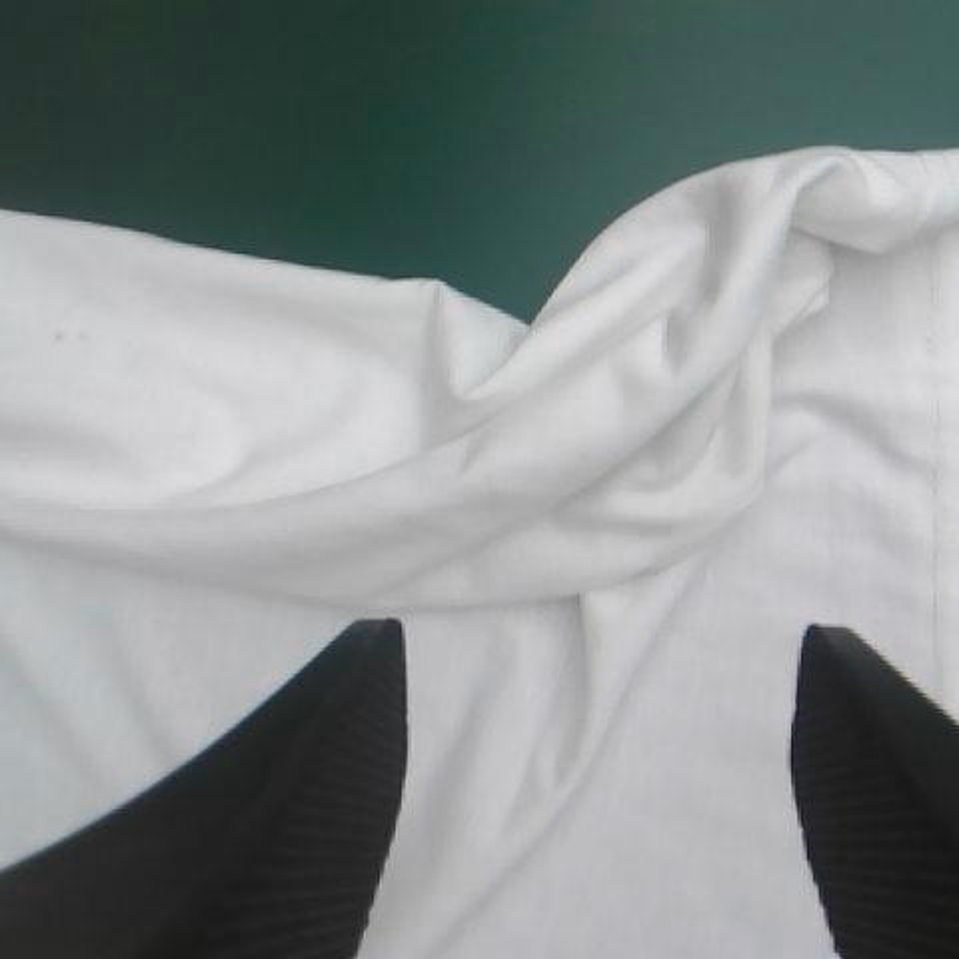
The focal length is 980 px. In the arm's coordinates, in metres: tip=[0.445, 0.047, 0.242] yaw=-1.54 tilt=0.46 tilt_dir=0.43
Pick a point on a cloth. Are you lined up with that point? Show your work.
Cloth: pixel (744, 438)
Where the gripper would land: (695, 579)
Offset right in the picture ≈ 0.013 m
Offset up in the picture ≈ 0.040 m
Picture right, in the arm's axes = (cos(yaw), sin(yaw)) = (cos(-1.54), sin(-1.54)) = (0.031, -1.000)
Picture up, in the arm's axes = (-sin(yaw), cos(yaw)) = (1.000, 0.031)
Move = offset right × picture right + offset up × picture up = 0.013 × (0.031, -1.000) + 0.040 × (1.000, 0.031) = (0.040, -0.012) m
New position = tip + move = (0.445, 0.047) + (0.040, -0.012) = (0.485, 0.035) m
Distance to move = √(0.040² + (-0.012)²) = 0.042 m
Lined up (within 0.02 m)? 0.042 ≥ 0.02, so no
